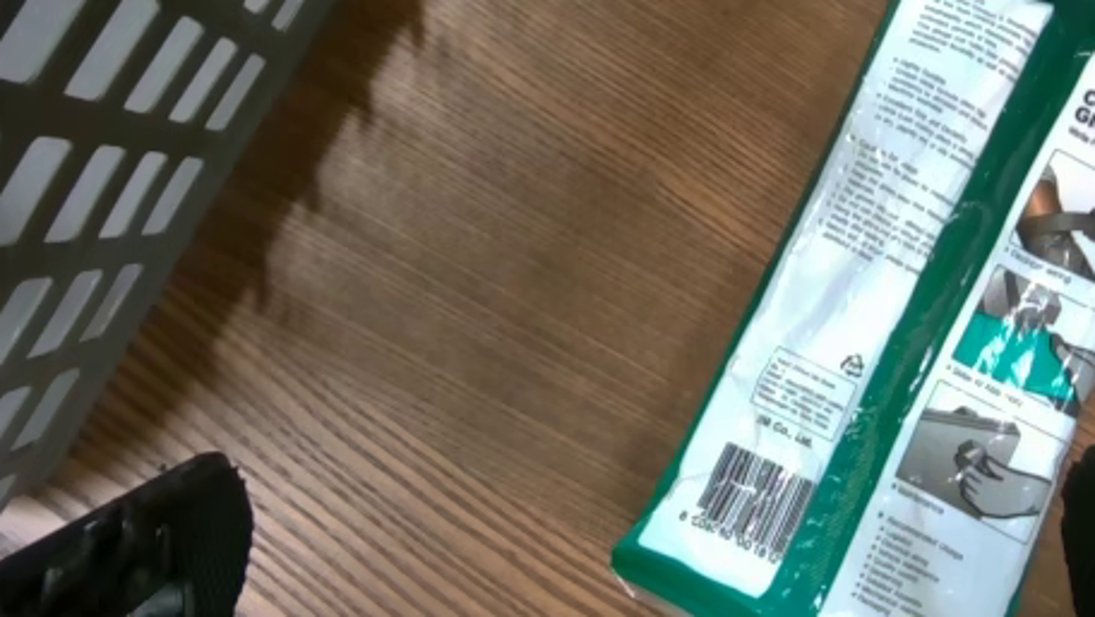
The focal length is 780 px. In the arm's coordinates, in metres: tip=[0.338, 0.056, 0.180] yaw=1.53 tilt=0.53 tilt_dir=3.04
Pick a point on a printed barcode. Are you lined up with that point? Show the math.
Printed barcode: pixel (755, 498)
Where the gripper would land: (638, 351)
Gap right in the picture ≈ 0.041 m
Gap up in the picture ≈ -0.049 m
Picture right, in the arm's axes = (cos(yaw), sin(yaw)) = (cos(1.53), sin(1.53)) = (0.041, 0.999)
Picture up, in the arm's axes = (-sin(yaw), cos(yaw)) = (-0.999, 0.041)
Move = gap right * picture right + gap up * picture up = 0.041 * (0.041, 0.999) + (-0.049) * (-0.999, 0.041) = (0.051, 0.039) m
Target = tip + move = (0.338, 0.056) + (0.051, 0.039) = (0.389, 0.095) m
Length of the move = sqrt(0.051^2 + 0.039^2) = 0.064 m
Lined up (within 0.02 m)? 0.064 >= 0.02, so no
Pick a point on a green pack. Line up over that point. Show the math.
Green pack: pixel (834, 531)
Where the gripper would land: (638, 351)
Gap right in the picture ≈ 0.070 m
Gap up in the picture ≈ -0.061 m
Picture right, in the arm's axes = (cos(yaw), sin(yaw)) = (cos(1.53), sin(1.53)) = (0.041, 0.999)
Picture up, in the arm's axes = (-sin(yaw), cos(yaw)) = (-0.999, 0.041)
Move = gap right * picture right + gap up * picture up = 0.070 * (0.041, 0.999) + (-0.061) * (-0.999, 0.041) = (0.064, 0.067) m
Target = tip + move = (0.338, 0.056) + (0.064, 0.067) = (0.402, 0.123) m
Length of the move = sqrt(0.064^2 + 0.067^2) = 0.093 m
Already lined up (within 0.02 m)? 0.093 >= 0.02, so no
